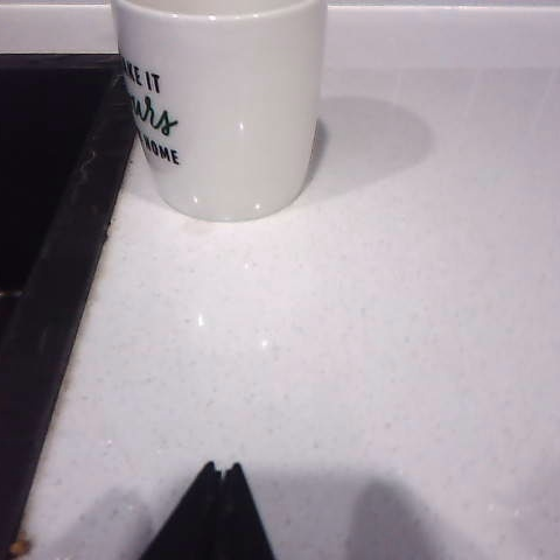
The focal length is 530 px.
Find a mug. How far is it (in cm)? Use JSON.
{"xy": [231, 105], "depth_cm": 20.8}
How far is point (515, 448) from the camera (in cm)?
17.0
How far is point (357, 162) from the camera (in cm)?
28.7
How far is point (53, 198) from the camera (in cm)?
42.1
